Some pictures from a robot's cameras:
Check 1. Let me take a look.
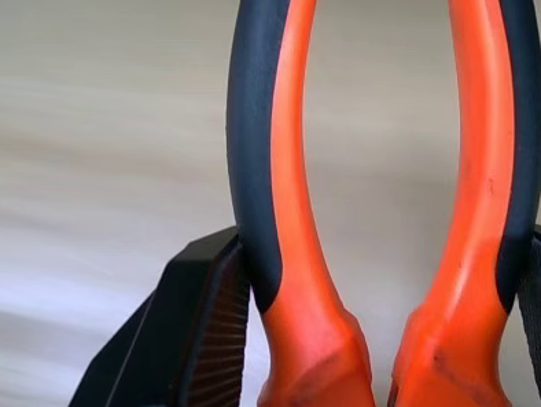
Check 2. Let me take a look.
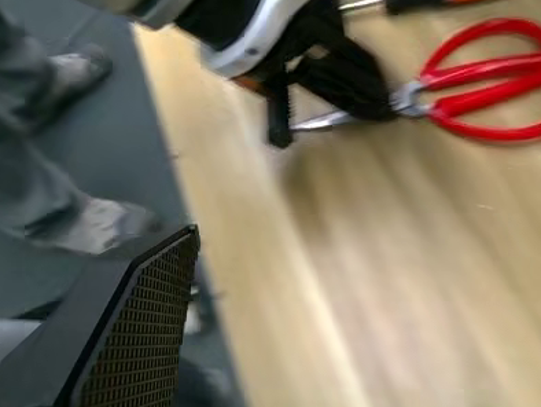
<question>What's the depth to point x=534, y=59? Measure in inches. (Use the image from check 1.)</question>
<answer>~3.2 inches</answer>
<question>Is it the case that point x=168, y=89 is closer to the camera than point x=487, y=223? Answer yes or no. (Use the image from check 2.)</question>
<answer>no</answer>
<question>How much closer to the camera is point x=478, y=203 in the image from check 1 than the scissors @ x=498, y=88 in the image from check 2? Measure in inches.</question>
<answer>8.7 inches</answer>
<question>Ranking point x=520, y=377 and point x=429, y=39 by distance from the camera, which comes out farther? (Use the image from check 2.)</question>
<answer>point x=429, y=39</answer>
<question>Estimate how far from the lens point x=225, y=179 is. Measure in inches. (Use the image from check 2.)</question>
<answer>~12.8 inches</answer>
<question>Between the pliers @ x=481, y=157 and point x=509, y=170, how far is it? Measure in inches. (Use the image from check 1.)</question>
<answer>~0.2 inches</answer>
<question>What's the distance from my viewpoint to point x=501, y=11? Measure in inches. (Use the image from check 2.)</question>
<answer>~13.2 inches</answer>
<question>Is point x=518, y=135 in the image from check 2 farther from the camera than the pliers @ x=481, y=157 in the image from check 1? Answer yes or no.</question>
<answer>yes</answer>
